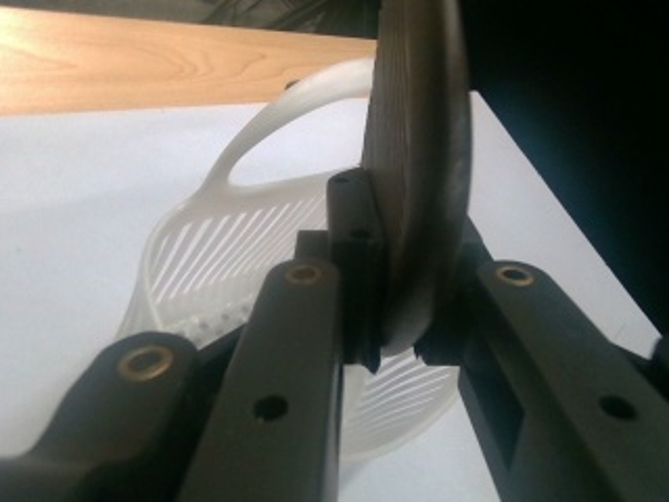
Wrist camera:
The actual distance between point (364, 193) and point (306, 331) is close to 5cm.
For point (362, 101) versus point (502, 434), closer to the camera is point (502, 434).
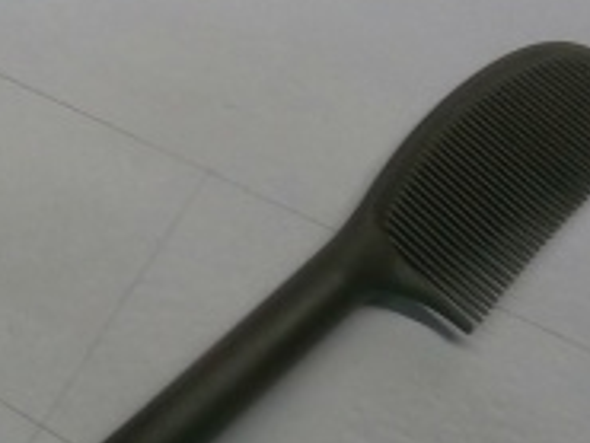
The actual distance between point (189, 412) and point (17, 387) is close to 5cm.
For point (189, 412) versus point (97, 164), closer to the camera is point (189, 412).
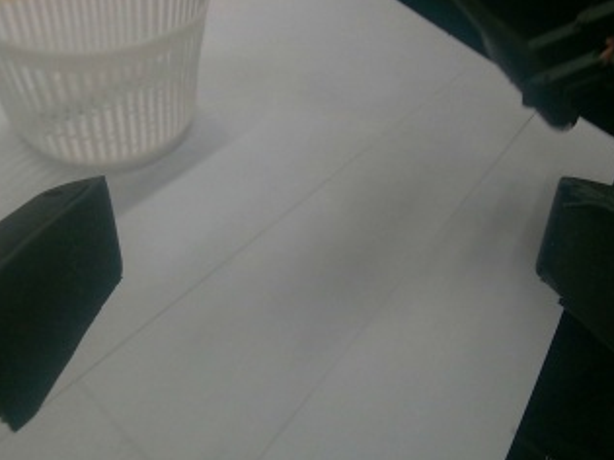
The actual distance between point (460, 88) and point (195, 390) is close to 42cm.
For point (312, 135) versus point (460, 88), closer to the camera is point (312, 135).
